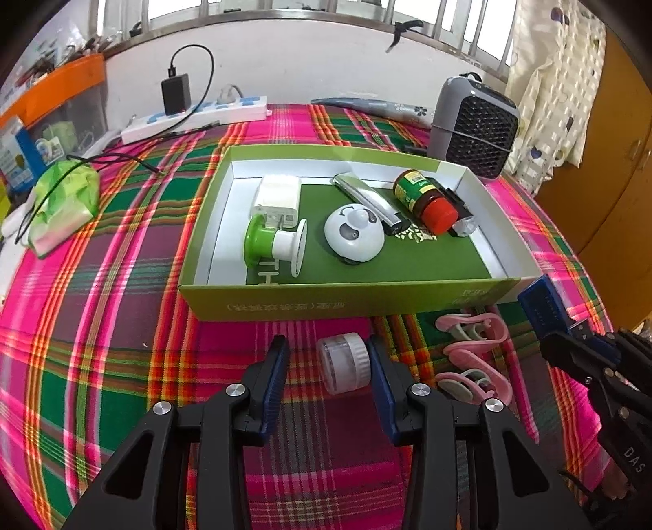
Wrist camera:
Input: Can you tell if the spot at x=387, y=364 is more than 8 in away from the camera?
Output: No
Input: Can you tell if the spot at x=519, y=330 is more than 2 in away from the camera?
Output: Yes
Input: Can you tell if the spot at x=412, y=218 is more than 4 in away from the camera?
Output: Yes
Input: Can you tell if the spot at x=401, y=207 is more than 20 in away from the camera?
Output: No
Input: Can you tell if the spot at x=153, y=368 is more than 3 in away from the camera?
Output: Yes
Input: Can you tell if the spot at x=210, y=211 is more than 11 in away from the camera?
Output: No
